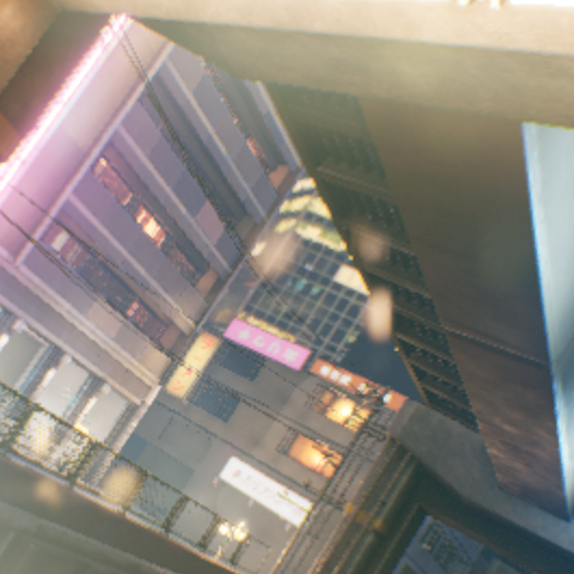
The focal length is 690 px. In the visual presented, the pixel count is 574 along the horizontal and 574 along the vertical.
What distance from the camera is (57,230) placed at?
87.6 feet

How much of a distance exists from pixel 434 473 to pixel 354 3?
19889 millimetres

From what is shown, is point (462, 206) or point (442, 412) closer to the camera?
point (462, 206)

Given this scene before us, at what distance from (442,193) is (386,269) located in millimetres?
7202

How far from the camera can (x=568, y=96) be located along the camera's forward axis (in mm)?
6318

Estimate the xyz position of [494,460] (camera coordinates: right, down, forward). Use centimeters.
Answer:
(571, 496, 2000)

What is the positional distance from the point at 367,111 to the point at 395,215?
18.7ft

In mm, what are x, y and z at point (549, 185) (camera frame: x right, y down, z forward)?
(3198, -1191, 9578)

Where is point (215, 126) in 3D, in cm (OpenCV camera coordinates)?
(-317, -646, 2981)

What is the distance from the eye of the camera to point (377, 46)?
6986mm

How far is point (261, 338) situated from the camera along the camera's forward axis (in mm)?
43144

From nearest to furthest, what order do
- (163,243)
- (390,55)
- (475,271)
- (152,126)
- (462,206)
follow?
1. (390,55)
2. (462,206)
3. (475,271)
4. (152,126)
5. (163,243)

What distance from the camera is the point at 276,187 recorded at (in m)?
35.5

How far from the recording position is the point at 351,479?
36.2m

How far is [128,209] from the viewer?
2927 centimetres

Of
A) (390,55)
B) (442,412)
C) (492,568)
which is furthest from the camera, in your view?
(492,568)

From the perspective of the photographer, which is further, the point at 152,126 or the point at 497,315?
the point at 152,126

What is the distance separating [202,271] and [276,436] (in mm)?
11370

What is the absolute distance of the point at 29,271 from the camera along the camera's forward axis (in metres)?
24.2

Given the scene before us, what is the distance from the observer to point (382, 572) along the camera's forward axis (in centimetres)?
2380

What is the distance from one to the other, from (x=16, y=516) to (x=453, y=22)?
11.9m

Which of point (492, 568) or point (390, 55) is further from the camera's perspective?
point (492, 568)

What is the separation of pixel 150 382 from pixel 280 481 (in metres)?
11.2
